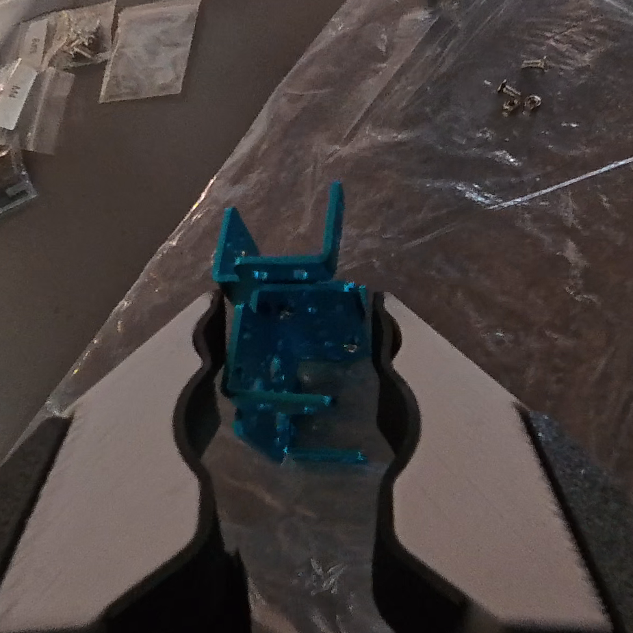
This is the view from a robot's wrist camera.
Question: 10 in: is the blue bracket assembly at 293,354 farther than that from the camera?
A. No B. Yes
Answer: A. No

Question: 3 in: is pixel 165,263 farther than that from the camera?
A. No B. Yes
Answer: B. Yes

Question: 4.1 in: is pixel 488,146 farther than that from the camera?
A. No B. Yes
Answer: B. Yes

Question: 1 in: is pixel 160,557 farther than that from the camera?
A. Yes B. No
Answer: A. Yes

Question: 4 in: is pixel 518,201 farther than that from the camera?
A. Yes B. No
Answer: A. Yes

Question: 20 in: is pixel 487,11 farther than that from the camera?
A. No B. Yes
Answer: A. No

